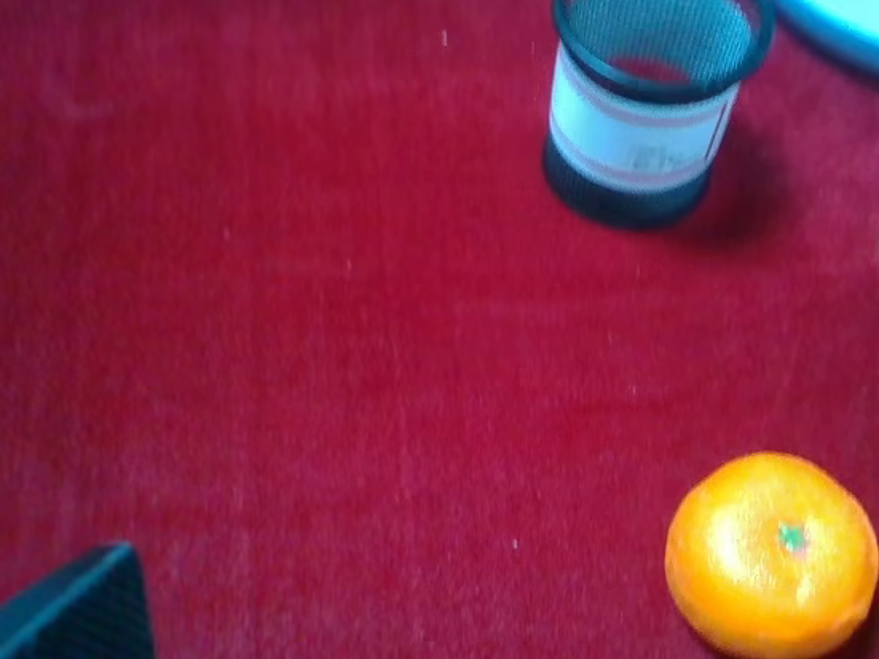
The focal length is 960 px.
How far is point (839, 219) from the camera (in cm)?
45.8
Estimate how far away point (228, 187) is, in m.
0.442
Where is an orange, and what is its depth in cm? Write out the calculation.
Position in the image: (771, 544)
Edge pixels: (699, 634), (845, 488)
Span in the image = √((845 − 699)² + (634 − 488)²) = 206 px
True span ≈ 7.3 cm
Distance = focal length × true span / span in the image = 960 × 7.3 / 206 = 34.0 cm
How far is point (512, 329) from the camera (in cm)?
41.8
